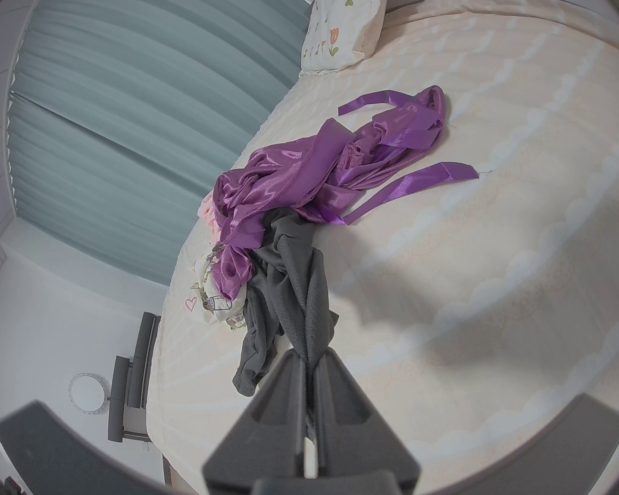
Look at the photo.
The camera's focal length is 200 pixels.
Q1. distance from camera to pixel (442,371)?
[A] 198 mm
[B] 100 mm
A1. B

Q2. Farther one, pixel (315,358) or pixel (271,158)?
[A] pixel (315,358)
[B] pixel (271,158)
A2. B

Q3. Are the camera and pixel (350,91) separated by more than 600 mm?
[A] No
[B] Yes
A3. A

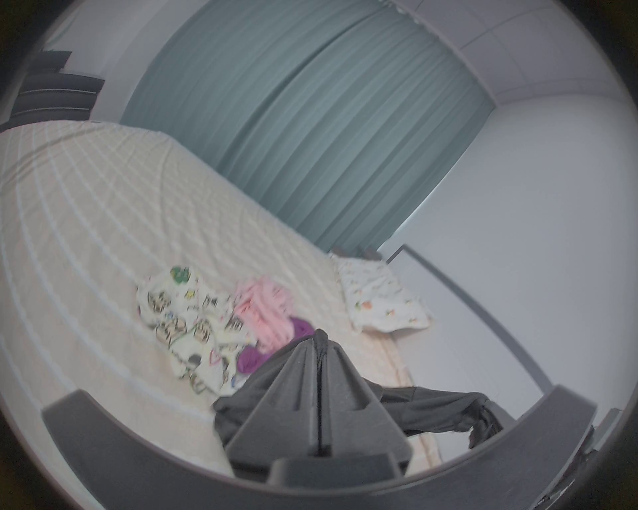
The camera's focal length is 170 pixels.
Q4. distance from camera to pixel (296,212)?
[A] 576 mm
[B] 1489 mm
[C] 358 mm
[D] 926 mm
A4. B

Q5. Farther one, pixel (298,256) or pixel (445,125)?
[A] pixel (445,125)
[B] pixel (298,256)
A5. A

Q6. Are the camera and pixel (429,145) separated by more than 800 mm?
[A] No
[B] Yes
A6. B

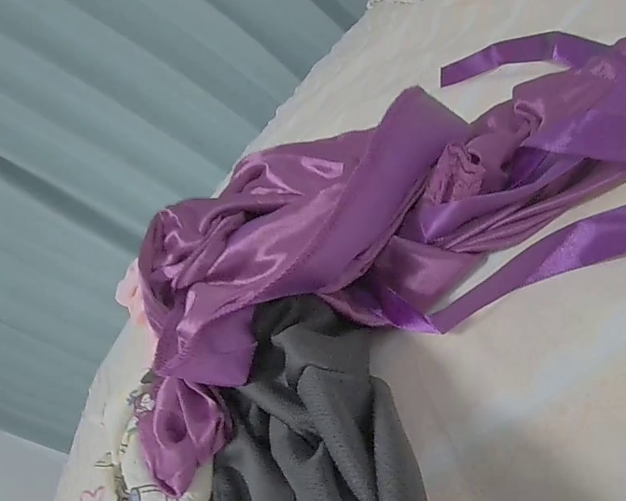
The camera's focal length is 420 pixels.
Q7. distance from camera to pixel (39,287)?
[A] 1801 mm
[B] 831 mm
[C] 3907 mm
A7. A

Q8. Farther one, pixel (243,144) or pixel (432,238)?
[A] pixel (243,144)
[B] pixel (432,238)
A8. A

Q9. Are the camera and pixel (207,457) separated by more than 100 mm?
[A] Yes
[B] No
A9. A

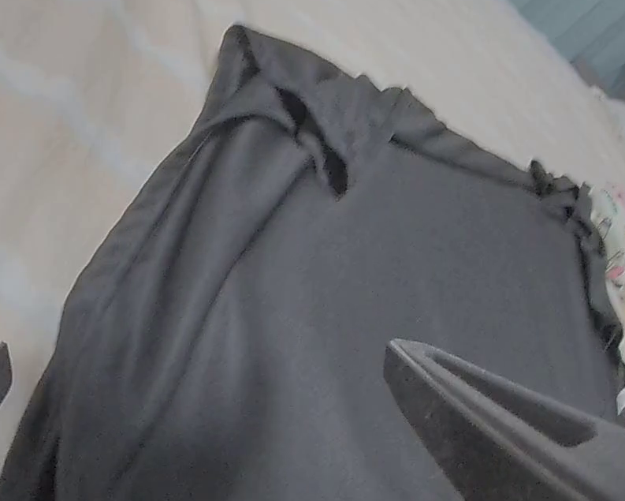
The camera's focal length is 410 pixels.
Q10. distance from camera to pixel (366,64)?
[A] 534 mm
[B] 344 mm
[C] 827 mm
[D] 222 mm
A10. B

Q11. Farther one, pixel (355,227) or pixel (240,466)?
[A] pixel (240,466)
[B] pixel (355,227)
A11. B

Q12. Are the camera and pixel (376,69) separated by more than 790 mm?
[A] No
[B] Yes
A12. A

